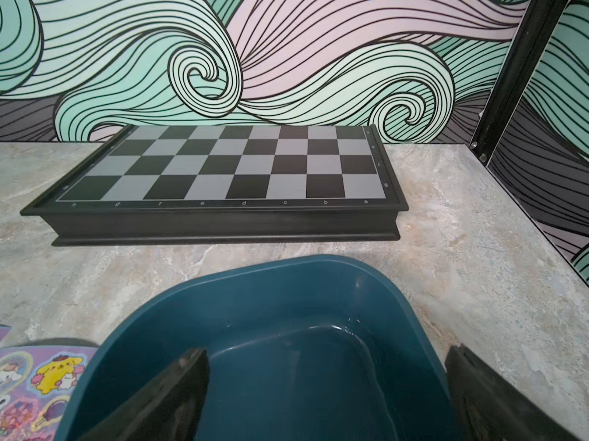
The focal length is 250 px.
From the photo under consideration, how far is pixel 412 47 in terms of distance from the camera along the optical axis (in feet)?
1.201

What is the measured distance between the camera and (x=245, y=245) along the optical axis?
253mm

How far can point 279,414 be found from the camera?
15.1 centimetres

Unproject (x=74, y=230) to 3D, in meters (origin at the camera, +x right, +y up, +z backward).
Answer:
(-0.210, -0.009, -0.266)

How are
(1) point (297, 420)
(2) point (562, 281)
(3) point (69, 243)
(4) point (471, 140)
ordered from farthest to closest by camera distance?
(4) point (471, 140) > (3) point (69, 243) > (2) point (562, 281) > (1) point (297, 420)

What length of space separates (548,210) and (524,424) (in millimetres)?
351

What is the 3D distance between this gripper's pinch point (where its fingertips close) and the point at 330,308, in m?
0.087

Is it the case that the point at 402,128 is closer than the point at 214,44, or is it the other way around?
the point at 214,44

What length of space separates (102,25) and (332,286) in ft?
1.548

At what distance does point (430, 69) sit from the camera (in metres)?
0.381

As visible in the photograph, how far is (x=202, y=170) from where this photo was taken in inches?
10.84

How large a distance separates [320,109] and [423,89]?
0.588ft

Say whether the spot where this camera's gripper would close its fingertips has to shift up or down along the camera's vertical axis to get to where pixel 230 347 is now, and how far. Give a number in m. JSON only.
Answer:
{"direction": "down", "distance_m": 0.035}

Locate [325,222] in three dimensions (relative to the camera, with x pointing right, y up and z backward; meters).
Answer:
(0.033, -0.001, -0.252)

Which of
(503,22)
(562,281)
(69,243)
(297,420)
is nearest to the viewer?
(297,420)

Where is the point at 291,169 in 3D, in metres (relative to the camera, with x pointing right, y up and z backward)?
(-0.002, 0.052, -0.274)

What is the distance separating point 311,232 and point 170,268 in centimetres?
13.4

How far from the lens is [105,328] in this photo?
207mm

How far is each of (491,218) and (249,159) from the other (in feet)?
0.923

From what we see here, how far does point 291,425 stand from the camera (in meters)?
0.146

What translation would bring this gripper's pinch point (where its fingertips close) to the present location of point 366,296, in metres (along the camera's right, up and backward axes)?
(0.036, 0.004, -0.063)

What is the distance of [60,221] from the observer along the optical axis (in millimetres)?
259

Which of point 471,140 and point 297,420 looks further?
point 471,140

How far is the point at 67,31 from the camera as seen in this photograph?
1.281ft

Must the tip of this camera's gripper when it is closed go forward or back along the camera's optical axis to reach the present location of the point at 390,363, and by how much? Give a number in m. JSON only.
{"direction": "forward", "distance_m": 0.051}

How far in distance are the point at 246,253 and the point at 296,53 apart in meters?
0.312

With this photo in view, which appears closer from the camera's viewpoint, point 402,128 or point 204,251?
point 204,251
